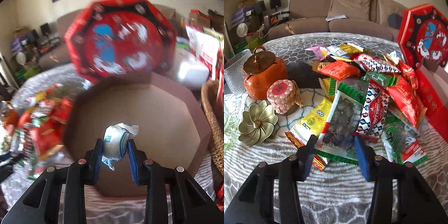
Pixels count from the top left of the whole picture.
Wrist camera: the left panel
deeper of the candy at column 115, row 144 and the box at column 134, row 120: The box.
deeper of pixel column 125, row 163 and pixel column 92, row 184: Pixel column 125, row 163.
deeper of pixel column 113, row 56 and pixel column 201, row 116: Pixel column 113, row 56.
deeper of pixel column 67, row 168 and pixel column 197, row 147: Pixel column 197, row 147.
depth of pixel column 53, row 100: 25 cm.
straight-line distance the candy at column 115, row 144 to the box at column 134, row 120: 11 cm.
